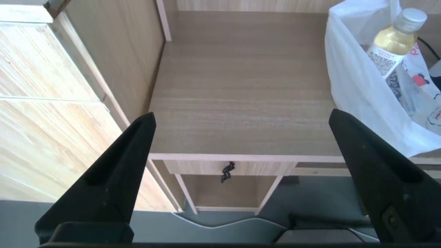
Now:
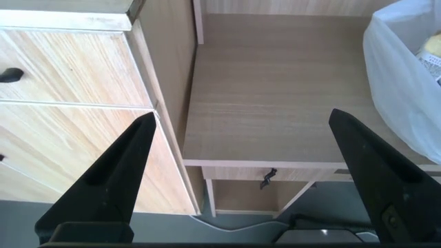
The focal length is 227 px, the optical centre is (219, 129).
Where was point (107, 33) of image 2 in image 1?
[31, 25]
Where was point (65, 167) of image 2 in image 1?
[33, 163]
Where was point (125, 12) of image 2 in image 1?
[43, 4]
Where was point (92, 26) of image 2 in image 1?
[14, 18]
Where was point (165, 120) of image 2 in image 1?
[118, 114]
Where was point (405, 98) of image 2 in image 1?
[356, 91]
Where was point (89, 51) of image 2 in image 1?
[20, 43]
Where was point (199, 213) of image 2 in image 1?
[180, 211]
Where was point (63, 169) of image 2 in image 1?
[32, 165]
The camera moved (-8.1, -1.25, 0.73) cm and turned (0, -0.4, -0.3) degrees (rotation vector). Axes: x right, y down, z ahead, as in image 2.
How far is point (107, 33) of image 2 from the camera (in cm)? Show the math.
In image 1: (31, 25)
Lens distortion: small
Without the rotation = (31, 25) rotated by (0, 0.4, 0.3) degrees = (34, 25)
Parallax in x = 34 - 107 = -73 px
Pixels from centre = 34 - 219 = -185 px
Depth = (focal length × move right - pixels from centre × move ahead) / parallax = (227 × (-8.1) - (-185) × 0.73) / (-73) = (-1838.7 - (-135.05)) / (-73) = -1703.65 / (-73) = 23.3 cm
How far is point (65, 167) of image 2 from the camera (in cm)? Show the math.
In image 1: (33, 163)
Lens distortion: small
Without the rotation = (33, 163) rotated by (0, 0.4, 0.3) degrees = (35, 162)
Parallax in x = 35 - 65 = -30 px
Pixels from centre = 35 - 219 = -184 px
Depth = (focal length × move right - pixels from centre × move ahead) / parallax = (227 × (-8.1) - (-184) × 0.73) / (-30) = (-1838.7 - (-134.32)) / (-30) = -1704.38 / (-30) = 56.8 cm
